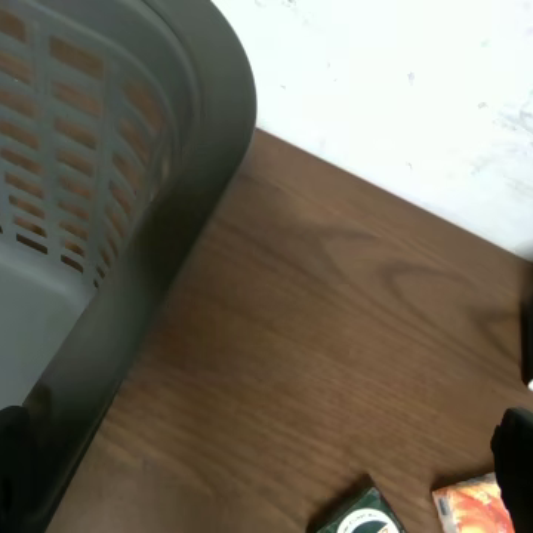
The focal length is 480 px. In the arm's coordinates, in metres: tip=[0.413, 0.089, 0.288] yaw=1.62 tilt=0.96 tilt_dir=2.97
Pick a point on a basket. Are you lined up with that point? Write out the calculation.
Basket: pixel (15, 133)
Going straight down, the gripper lands at: (134, 487)
Gap right in the image ≈ -0.094 m
Gap up in the image ≈ 0.160 m
Image right, in the arm's axes = (cos(yaw), sin(yaw)) = (cos(1.62), sin(1.62)) = (-0.049, 0.999)
Image up, in the arm's axes = (-sin(yaw), cos(yaw)) = (-0.999, -0.049)
Move = gap right × image right + gap up × image up = -0.094 × (-0.049, 0.999) + 0.160 × (-0.999, -0.049) = (-0.155, -0.102) m
New position = tip + move = (0.413, 0.089) + (-0.155, -0.102) = (0.258, -0.013) m
Distance to move = √((-0.155)² + (-0.102)²) = 0.186 m
Lined up (within 0.02 m)? 0.186 ≥ 0.02, so no
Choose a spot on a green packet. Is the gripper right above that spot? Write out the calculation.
Green packet: pixel (370, 504)
Going straight down, the gripper lands at: (134, 487)
Gap right in the image ≈ 0.176 m
Gap up in the image ≈ -0.009 m
Image right, in the arm's axes = (cos(yaw), sin(yaw)) = (cos(1.62), sin(1.62)) = (-0.049, 0.999)
Image up, in the arm's axes = (-sin(yaw), cos(yaw)) = (-0.999, -0.049)
Move = gap right × image right + gap up × image up = 0.176 × (-0.049, 0.999) + (-0.009) × (-0.999, -0.049) = (0.000, 0.176) m
New position = tip + move = (0.413, 0.089) + (0.000, 0.176) = (0.413, 0.265) m
Distance to move = √(0.000² + 0.176²) = 0.176 m
Lined up (within 0.02 m)? 0.176 ≥ 0.02, so no
